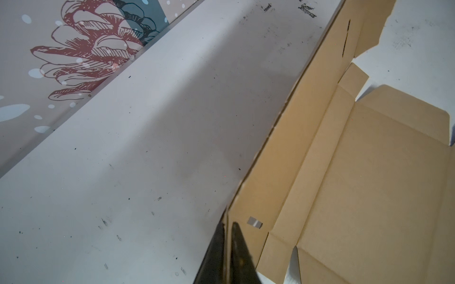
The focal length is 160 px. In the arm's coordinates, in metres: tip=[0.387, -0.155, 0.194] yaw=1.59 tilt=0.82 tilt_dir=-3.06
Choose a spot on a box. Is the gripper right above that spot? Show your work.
Box: at (346, 189)
Spot straight below the gripper: (234, 210)
Gap right in the picture ≈ 0.188 m
Gap up in the picture ≈ 0.030 m
Picture right, in the arm's axes = (cos(yaw), sin(yaw)) = (cos(1.59), sin(1.59)) = (-0.019, 1.000)
Picture up, in the arm's axes = (-sin(yaw), cos(yaw)) = (-1.000, -0.019)
Move = gap right × picture right + gap up × picture up = 0.188 × (-0.019, 1.000) + 0.030 × (-1.000, -0.019) = (-0.034, 0.187) m
Target = tip + move = (0.387, -0.155) + (-0.034, 0.187) = (0.353, 0.032) m
Length of the move = √((-0.034)² + 0.187²) = 0.190 m
Lined up (within 0.02 m)? 0.190 ≥ 0.02, so no
